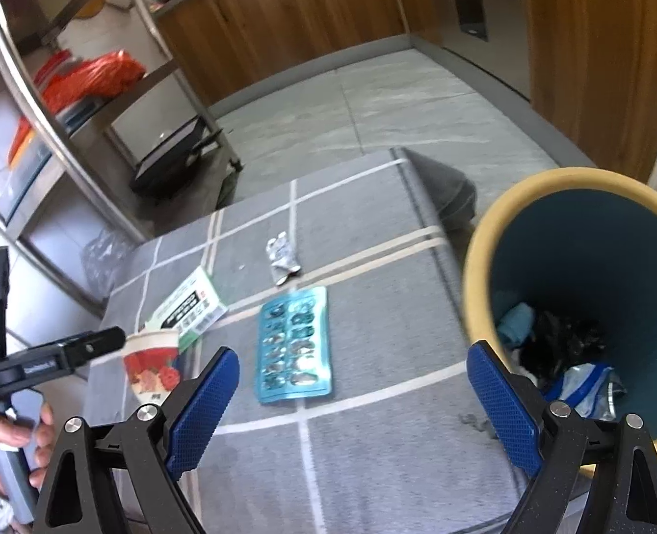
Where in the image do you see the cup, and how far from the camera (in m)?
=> column 150, row 366, 0.251 m
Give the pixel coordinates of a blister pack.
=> column 295, row 346
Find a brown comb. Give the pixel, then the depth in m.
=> Not in view
